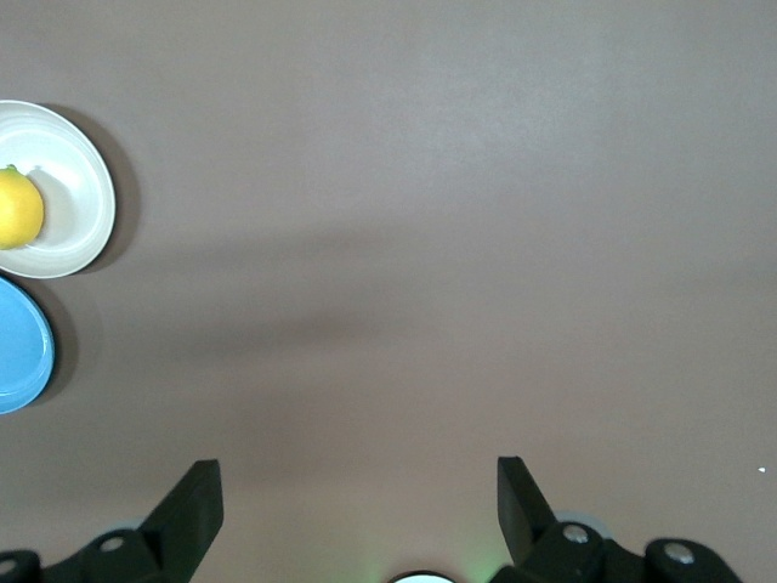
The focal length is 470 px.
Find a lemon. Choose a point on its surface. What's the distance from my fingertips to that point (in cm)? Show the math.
Where the fingertips would meet: pixel (360, 464), depth: about 16.4 cm
Lemon: pixel (20, 197), depth: about 50.3 cm
Forward = object depth - fingertip depth = 50.3 - 16.4 = 33.9 cm
Right of the fingertips: about -39.0 cm
Down from the fingertips: about -16.4 cm
Straight-line distance = sqrt(forward^2 + right^2 + down^2) = sqrt(33.9^2 + (-39.0)^2 + (-16.4)^2) = 54.2 cm
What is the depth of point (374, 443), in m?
0.622
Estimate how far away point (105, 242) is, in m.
0.541
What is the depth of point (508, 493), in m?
0.133
